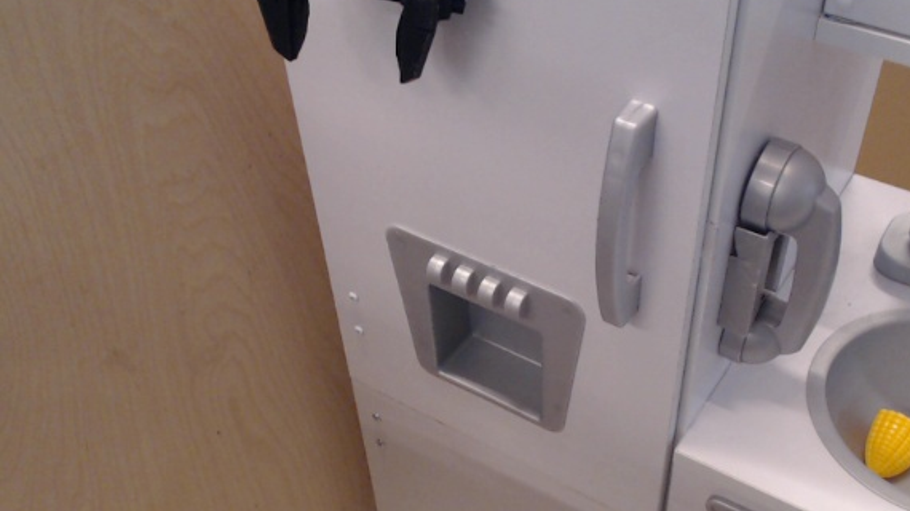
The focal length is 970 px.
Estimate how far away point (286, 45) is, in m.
0.450
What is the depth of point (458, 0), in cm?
42.5
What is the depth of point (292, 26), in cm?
44.7
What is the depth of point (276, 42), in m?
0.449
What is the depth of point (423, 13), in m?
0.422
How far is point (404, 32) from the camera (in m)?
0.432
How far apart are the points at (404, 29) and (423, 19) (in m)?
0.011
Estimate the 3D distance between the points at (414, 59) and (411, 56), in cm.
0.2
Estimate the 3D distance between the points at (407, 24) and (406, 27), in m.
0.002
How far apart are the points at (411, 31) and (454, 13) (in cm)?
2.1
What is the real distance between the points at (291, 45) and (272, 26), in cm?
1.3
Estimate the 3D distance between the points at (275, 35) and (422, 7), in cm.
7.5
